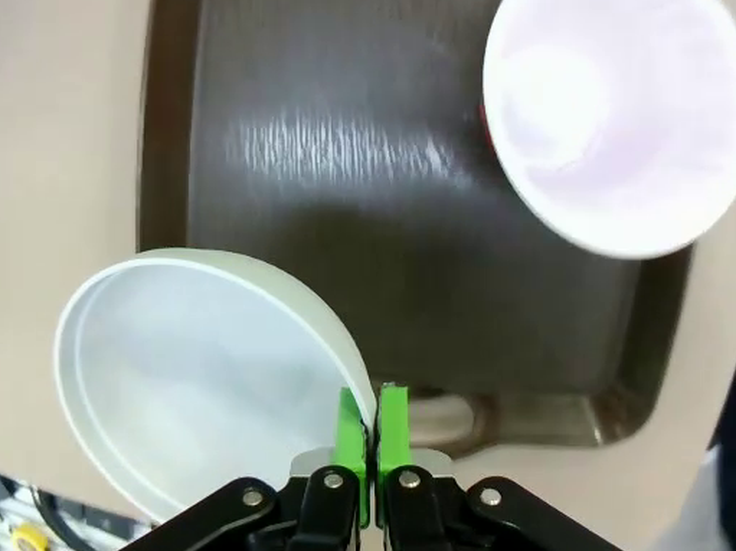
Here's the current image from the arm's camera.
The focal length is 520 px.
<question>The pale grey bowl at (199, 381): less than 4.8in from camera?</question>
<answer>No.</answer>
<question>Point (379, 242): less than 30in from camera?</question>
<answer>Yes.</answer>
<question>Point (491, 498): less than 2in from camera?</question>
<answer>No.</answer>
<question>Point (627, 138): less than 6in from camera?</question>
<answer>No.</answer>
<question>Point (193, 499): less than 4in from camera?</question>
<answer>No.</answer>
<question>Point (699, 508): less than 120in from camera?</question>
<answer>Yes.</answer>
